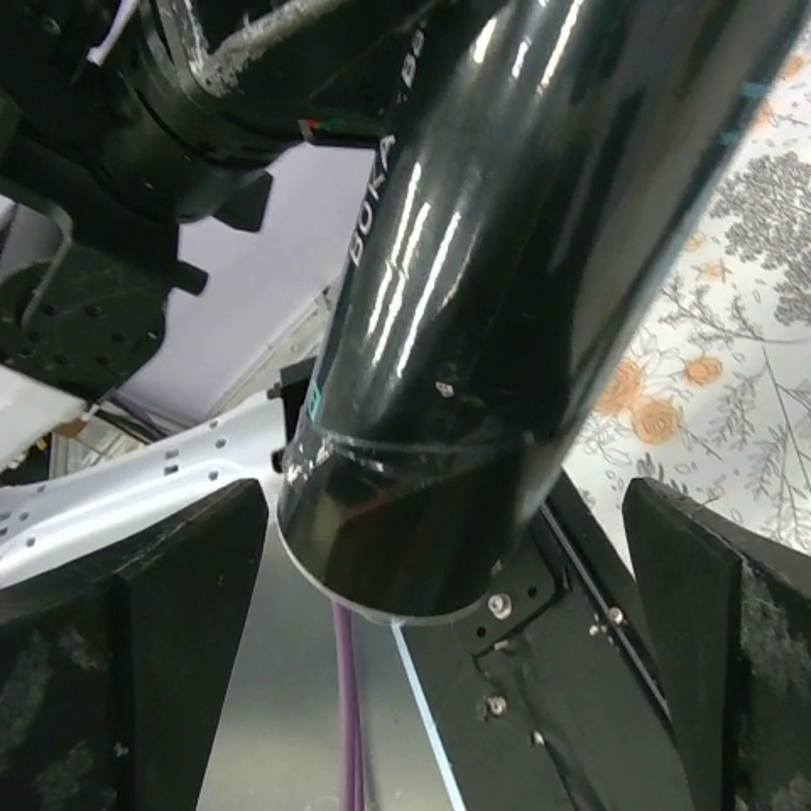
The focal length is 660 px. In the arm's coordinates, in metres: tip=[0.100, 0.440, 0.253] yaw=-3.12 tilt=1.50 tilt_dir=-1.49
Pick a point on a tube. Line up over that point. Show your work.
Tube: pixel (566, 130)
Spot straight below the gripper: (439, 498)
Offset right in the image ≈ 0.063 m
Offset up in the image ≈ 0.025 m
Image right, in the arm's axes = (cos(yaw), sin(yaw)) = (cos(-3.12), sin(-3.12)) = (-1.000, -0.022)
Image up, in the arm's axes = (-sin(yaw), cos(yaw)) = (0.022, -1.000)
Move = offset right × image right + offset up × image up = 0.063 × (-1.000, -0.022) + 0.025 × (0.022, -1.000) = (-0.062, -0.026) m
Target = tip + move = (0.100, 0.440) + (-0.062, -0.026) = (0.038, 0.414) m
Distance to move = √((-0.062)² + (-0.026)²) = 0.067 m
Lined up before moving (within 0.02 m)? 0.067 ≥ 0.02, so no
